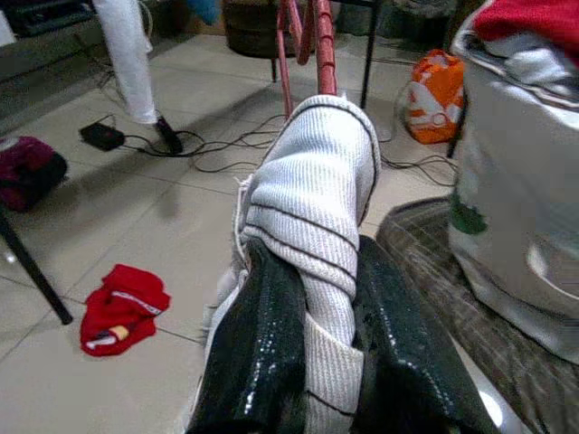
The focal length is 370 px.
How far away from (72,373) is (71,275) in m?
0.32

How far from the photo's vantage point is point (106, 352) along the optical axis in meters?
0.88

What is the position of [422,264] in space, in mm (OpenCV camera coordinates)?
(193, 74, 527)

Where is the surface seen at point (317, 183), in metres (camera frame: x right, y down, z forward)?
(0.006, -0.006, 0.076)

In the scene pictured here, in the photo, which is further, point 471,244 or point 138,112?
point 138,112

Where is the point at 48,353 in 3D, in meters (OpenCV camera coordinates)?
(-0.581, 0.341, 0.889)

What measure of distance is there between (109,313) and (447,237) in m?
0.81

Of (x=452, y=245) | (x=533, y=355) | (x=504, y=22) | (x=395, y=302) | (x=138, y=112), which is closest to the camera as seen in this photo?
(x=395, y=302)

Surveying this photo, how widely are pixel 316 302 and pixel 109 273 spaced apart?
1.10 m

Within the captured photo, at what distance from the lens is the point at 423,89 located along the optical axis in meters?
1.41

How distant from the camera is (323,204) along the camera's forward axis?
7.3 centimetres

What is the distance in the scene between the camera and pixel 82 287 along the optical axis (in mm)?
1042

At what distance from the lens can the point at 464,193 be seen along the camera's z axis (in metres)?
0.48

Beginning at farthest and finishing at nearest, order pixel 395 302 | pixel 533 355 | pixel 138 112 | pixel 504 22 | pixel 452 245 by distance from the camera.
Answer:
pixel 138 112 → pixel 452 245 → pixel 533 355 → pixel 504 22 → pixel 395 302

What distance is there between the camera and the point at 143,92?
2.612 ft

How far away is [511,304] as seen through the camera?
434mm

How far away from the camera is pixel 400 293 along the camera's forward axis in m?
0.07

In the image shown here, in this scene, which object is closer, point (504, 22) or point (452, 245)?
point (504, 22)

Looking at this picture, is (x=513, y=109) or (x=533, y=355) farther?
(x=533, y=355)

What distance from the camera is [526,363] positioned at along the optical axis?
0.41 m

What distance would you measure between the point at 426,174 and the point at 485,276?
1.01 meters

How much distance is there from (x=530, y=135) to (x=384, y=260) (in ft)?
1.04

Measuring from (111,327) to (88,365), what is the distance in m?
0.09
